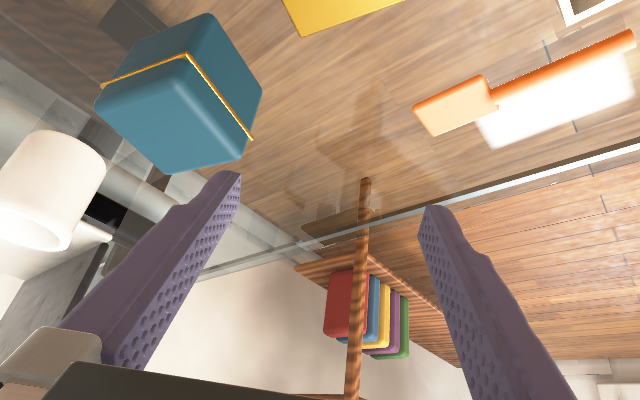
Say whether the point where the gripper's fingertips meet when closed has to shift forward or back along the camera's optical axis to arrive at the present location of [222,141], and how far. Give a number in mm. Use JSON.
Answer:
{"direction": "forward", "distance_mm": 123}

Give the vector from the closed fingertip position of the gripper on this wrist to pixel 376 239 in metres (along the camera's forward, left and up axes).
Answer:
(1.900, -0.302, -0.212)

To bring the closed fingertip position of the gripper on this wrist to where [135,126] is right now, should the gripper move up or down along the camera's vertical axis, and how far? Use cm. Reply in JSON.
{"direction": "up", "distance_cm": 5.8}

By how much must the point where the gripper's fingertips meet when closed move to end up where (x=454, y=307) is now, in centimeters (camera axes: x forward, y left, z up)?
(-5.3, -3.6, -3.0)

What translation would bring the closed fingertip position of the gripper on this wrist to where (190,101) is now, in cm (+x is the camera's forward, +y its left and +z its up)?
(9.5, 9.4, 7.0)

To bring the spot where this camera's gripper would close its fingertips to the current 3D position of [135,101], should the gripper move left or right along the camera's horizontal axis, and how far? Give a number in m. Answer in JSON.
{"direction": "left", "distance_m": 0.134}

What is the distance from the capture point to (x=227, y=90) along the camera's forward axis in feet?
0.982

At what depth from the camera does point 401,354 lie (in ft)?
5.069

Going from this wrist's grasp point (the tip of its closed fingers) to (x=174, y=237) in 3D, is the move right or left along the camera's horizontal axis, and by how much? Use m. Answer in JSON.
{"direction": "left", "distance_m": 0.047}

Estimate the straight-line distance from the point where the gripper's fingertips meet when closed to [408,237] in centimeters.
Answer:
190.8

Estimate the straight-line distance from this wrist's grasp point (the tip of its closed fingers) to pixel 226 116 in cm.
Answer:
16.1

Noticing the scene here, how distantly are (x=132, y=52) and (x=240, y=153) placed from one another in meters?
0.122

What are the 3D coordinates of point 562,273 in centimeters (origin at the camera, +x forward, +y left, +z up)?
(211.9, -135.1, -40.9)

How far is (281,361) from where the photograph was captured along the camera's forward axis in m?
1.877

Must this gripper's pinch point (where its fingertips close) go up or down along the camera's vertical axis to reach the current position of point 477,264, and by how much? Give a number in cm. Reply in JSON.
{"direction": "down", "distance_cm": 1.9}

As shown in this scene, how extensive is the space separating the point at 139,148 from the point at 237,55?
0.111m

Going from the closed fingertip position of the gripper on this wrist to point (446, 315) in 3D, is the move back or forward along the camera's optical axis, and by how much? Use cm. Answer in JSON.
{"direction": "back", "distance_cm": 4.8}

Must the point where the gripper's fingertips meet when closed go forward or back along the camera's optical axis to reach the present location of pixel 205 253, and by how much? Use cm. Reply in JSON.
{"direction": "back", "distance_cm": 4.3}

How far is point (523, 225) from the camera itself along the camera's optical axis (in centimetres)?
179.2

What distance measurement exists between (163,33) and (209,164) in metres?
0.111
